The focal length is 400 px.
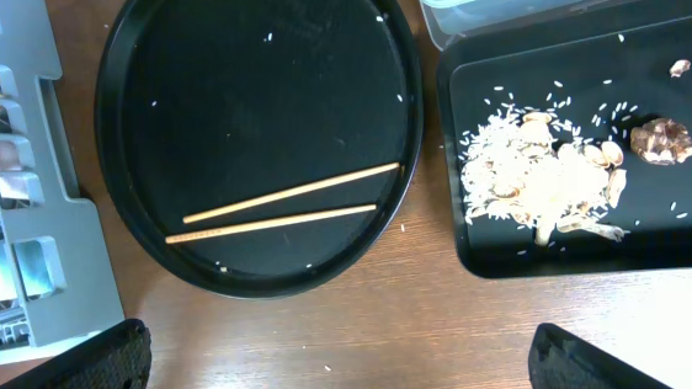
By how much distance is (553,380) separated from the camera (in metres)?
0.085

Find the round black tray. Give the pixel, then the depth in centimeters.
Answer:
[255,86], 40.0 centimeters

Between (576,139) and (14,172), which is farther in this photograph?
(14,172)

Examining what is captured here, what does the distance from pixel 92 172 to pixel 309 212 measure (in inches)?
11.23

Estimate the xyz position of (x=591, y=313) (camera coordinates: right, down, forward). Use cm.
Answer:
(20.2, 9.8, 33.1)

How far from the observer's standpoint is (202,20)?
1.356 ft

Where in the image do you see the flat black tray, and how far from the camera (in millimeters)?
(686, 86), 301 millimeters

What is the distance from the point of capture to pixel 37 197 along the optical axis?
419 mm

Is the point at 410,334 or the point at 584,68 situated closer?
the point at 584,68

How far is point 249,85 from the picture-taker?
1.318 ft

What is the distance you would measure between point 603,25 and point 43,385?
38.6cm

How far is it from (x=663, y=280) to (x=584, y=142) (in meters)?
0.124

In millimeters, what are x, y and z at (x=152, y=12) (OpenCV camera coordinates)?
(-213, -199, 431)

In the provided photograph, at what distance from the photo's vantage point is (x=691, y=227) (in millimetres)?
305

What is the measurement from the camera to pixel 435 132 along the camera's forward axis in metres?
0.356

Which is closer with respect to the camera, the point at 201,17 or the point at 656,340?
the point at 656,340

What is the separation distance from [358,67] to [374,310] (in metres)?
0.229

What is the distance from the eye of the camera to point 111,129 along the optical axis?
0.448m

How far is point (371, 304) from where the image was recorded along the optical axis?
15.09 inches
